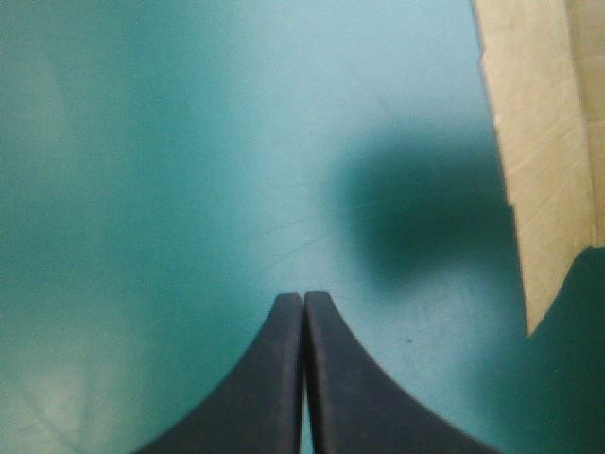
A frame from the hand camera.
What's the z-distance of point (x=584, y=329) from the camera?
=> 31.9 centimetres
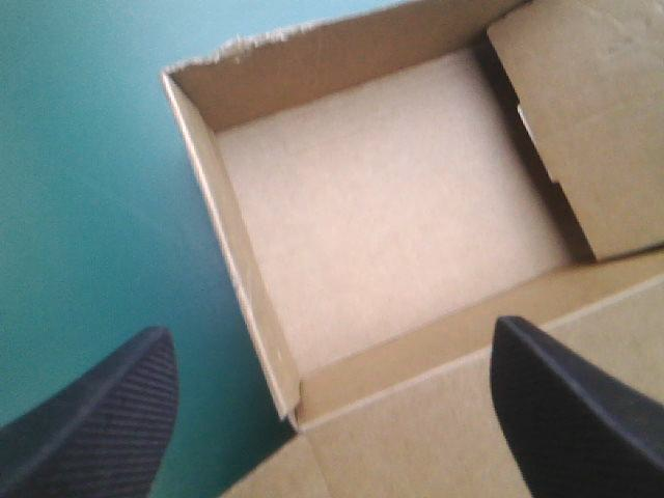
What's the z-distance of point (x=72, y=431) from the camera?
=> 7.6 centimetres
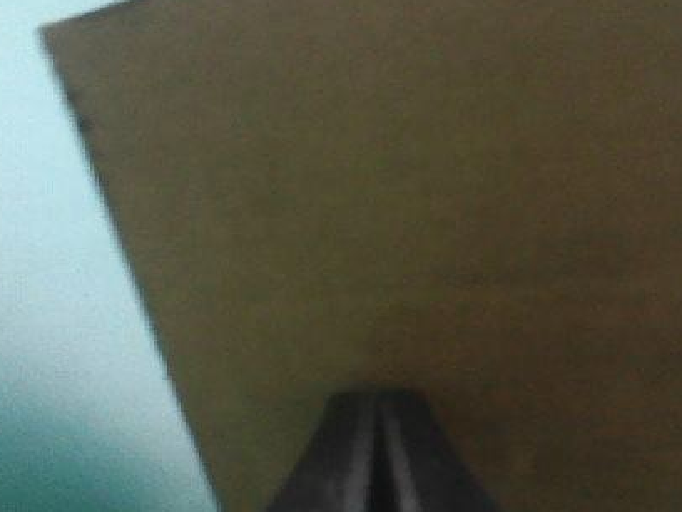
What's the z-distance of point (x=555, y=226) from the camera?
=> 10.0 centimetres
